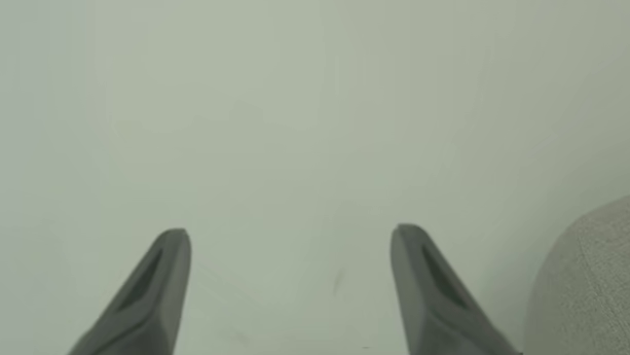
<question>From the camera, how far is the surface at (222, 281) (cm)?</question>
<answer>68.5 centimeters</answer>
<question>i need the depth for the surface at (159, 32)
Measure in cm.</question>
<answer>54.6 centimeters</answer>
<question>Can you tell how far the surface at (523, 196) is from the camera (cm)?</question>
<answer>57.6 centimeters</answer>
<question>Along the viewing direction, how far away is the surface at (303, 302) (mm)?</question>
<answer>683 millimeters</answer>
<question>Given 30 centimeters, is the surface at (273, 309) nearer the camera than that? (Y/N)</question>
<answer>N</answer>
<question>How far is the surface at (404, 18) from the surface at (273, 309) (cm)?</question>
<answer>40.6 centimeters</answer>
